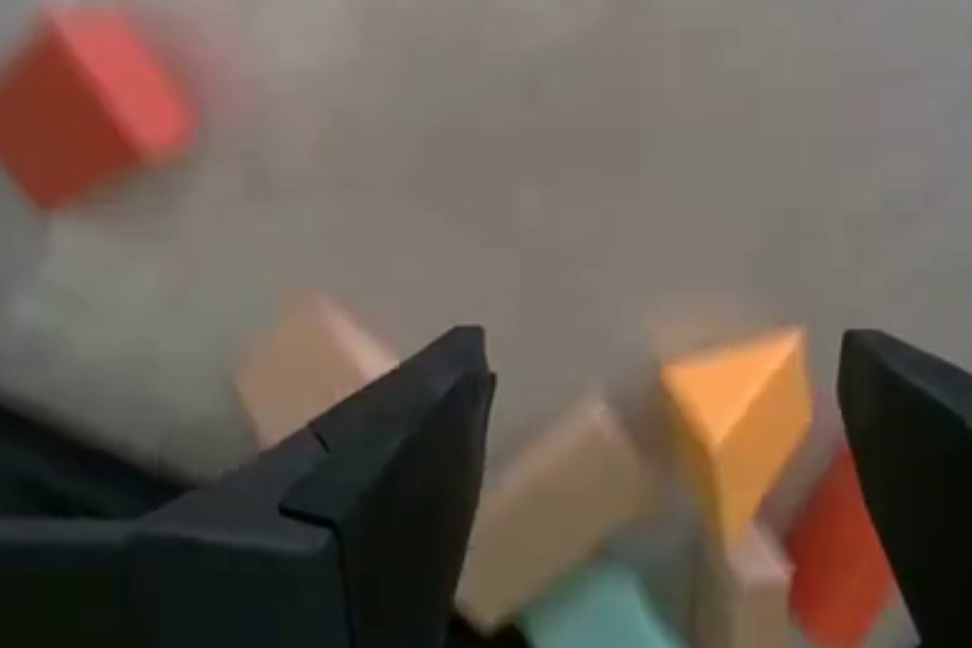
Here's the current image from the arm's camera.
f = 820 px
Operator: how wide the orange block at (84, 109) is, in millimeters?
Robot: roughly 38 mm
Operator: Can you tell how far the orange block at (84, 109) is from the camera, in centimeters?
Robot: roughly 15.6 cm
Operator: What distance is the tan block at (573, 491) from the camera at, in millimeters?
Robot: roughly 222 mm
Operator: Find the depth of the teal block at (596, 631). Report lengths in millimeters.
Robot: roughly 203 mm
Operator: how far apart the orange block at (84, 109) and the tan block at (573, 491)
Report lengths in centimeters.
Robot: roughly 14.9 cm
